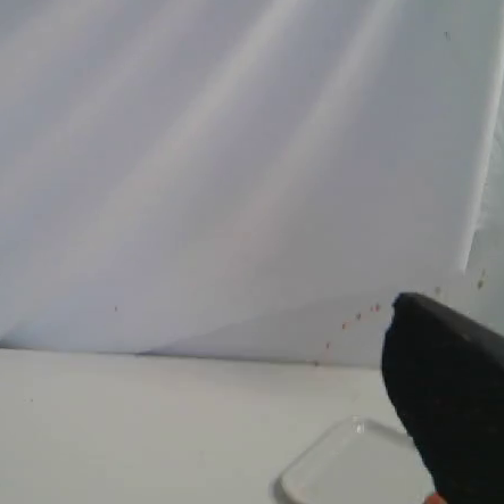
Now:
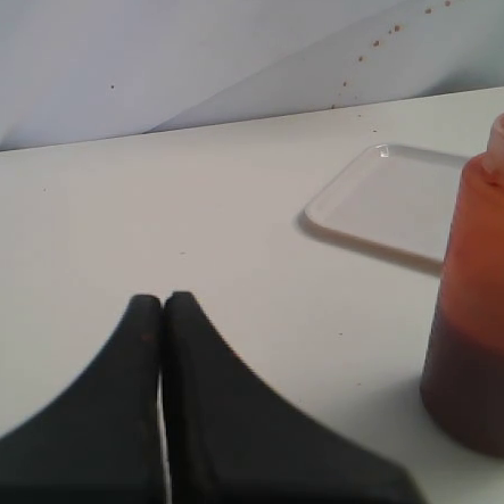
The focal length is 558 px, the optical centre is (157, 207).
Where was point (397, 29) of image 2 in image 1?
[378, 308]
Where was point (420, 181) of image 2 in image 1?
[391, 467]
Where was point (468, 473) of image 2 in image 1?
out of view
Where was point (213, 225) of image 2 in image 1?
[191, 477]
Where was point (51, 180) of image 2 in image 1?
[44, 389]
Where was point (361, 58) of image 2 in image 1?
[344, 326]
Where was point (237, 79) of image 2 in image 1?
[232, 321]
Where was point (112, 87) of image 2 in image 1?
[118, 307]
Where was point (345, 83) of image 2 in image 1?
[329, 344]
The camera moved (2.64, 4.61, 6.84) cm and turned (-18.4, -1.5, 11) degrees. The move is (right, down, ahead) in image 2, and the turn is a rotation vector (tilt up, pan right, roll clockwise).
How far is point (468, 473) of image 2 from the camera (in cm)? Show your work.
In image 1: out of view, so can't triangulate
Depth by eye: about 29.0 cm
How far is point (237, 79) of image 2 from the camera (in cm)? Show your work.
In image 1: (232, 321)
Lens distortion: small
Without the rotation = (232, 321) rotated by (18.4, 1.5, -11) degrees = (249, 123)
Parallax in y = 123 - 79 = 44 px
Pixels from centre = 123 - 207 = -84 px
Depth = (focal length * move down - pixels from centre * move ahead) / parallax = (558 * 4.61 - (-84) * 6.84) / 44 = (2572.38 - (-574.56)) / 44 = 3146.94 / 44 = 71.5 cm
